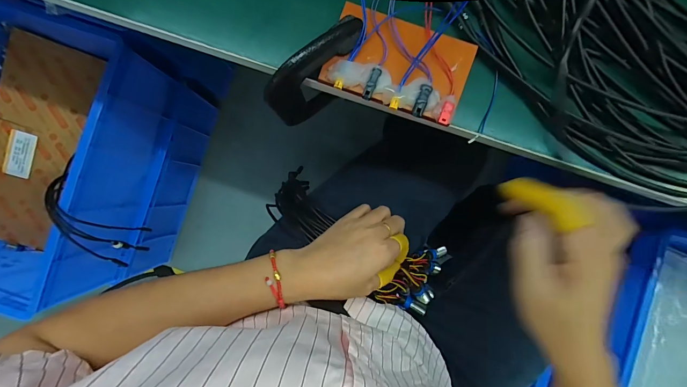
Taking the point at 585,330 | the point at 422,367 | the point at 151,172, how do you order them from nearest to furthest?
the point at 585,330, the point at 422,367, the point at 151,172

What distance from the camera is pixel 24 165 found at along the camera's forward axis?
0.743 meters

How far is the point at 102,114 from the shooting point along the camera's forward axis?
61.0 centimetres

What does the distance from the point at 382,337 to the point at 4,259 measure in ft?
2.862

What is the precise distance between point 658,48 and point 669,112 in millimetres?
56

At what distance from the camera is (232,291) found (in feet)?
1.039

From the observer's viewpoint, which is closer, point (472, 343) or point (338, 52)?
point (338, 52)

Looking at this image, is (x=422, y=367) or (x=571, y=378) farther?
(x=422, y=367)

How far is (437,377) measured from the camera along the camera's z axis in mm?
384

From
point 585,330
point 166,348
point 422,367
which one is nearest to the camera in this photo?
point 166,348

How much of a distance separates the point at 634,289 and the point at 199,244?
1.051 meters

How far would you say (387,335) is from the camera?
1.102ft

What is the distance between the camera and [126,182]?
2.420 ft

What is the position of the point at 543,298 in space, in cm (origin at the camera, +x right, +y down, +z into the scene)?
(15.6, 8.1, 26.1)

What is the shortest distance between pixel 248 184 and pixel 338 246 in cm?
80.5

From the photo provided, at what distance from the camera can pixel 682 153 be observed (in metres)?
0.273

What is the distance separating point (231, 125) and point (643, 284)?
3.351 feet

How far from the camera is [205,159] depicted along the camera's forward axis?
1.031 meters

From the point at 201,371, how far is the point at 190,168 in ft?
2.967

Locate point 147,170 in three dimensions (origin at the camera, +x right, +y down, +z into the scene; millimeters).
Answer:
(-464, -55, 792)

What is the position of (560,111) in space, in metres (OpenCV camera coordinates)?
(0.175, -0.067, 0.270)

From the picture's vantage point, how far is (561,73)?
26.6 centimetres

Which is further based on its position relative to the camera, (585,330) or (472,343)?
(472,343)
